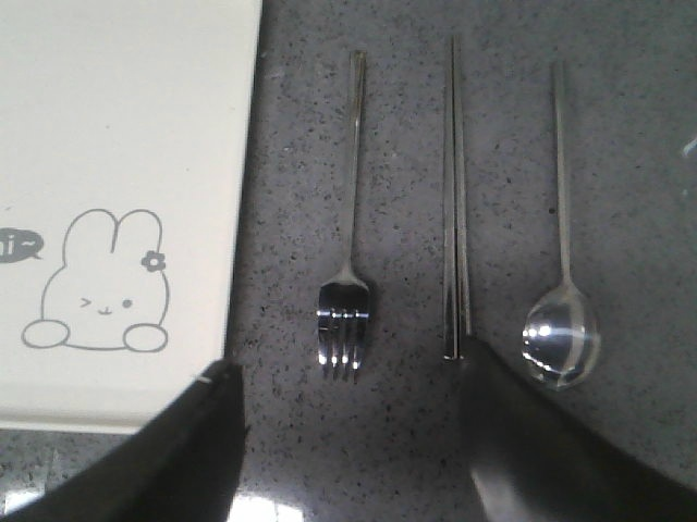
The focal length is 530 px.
Roughly how far is pixel 86,28 from pixel 27,467 in the actual scene? Use cm. Answer: 23.4 centimetres
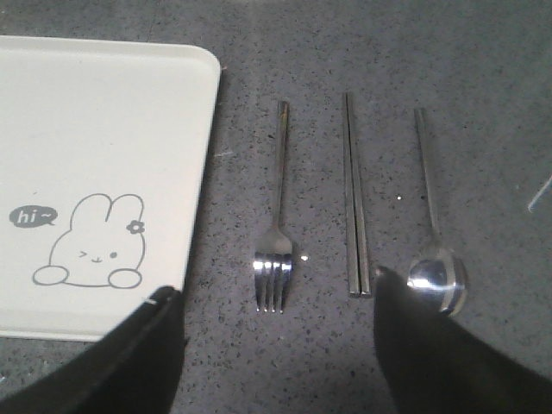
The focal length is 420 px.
Roughly how far is pixel 461,116 from pixel 16,47 in the actual scene? Use cm. Answer: 40.5 centimetres
